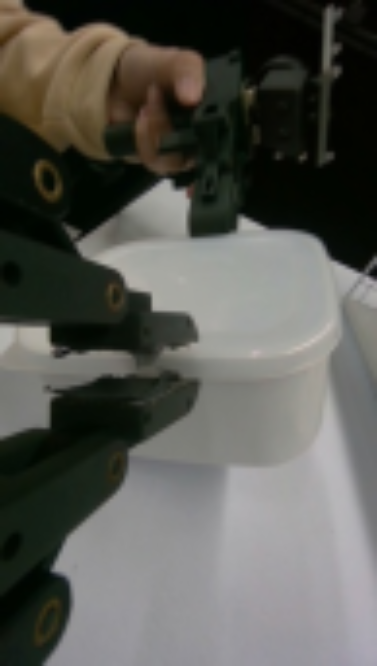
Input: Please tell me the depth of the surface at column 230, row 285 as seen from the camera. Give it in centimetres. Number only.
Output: 16.9
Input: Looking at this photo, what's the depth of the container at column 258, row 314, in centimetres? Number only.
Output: 13.7
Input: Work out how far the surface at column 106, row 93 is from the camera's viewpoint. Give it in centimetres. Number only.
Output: 26.9
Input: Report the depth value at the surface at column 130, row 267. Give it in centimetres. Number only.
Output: 20.3
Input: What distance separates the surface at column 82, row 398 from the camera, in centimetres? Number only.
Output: 7.6
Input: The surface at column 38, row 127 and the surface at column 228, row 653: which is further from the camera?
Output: surface at column 38, row 127
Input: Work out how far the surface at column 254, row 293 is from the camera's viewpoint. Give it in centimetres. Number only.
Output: 15.8
